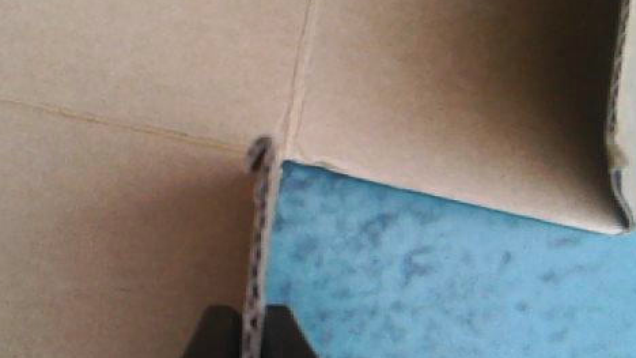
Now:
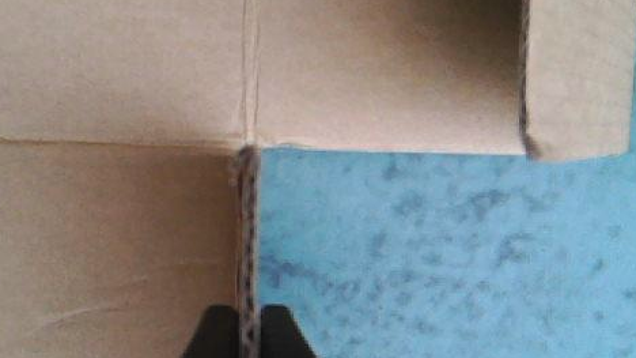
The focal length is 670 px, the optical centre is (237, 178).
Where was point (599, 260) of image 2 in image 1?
[506, 253]
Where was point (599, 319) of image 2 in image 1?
[523, 309]
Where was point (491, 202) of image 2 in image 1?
[382, 226]
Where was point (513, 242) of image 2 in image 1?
[414, 258]
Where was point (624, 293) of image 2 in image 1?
[541, 278]
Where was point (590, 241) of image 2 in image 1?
[491, 238]
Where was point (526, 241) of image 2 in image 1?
[427, 253]
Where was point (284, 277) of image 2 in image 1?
hidden
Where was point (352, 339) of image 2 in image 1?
out of view
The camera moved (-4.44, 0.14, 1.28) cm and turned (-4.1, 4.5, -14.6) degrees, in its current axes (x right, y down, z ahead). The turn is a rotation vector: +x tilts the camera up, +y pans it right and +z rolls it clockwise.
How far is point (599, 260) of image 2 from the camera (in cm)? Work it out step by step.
In image 1: (506, 253)
Lens distortion: small
Without the rotation = (506, 253) rotated by (4.1, -4.5, 14.6) degrees = (425, 260)
Parallax in x = 425 - 599 = -174 px
Pixels from centre = 425 - 237 = 188 px
Depth = (focal length × move right - pixels from centre × move ahead) / parallax = (670 × (-4.44) - 188 × 1.28) / (-174) = (-2974.8 - 240.64) / (-174) = -3215.44 / (-174) = 18.5 cm
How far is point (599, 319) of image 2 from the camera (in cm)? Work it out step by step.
In image 1: (523, 309)
Lens distortion: small
Without the rotation = (523, 309) rotated by (4.1, -4.5, 14.6) degrees = (426, 316)
Parallax in x = 426 - 599 = -173 px
Pixels from centre = 426 - 237 = 189 px
Depth = (focal length × move right - pixels from centre × move ahead) / parallax = (670 × (-4.44) - 189 × 1.28) / (-173) = (-2974.8 - 241.92) / (-173) = -3216.72 / (-173) = 18.6 cm
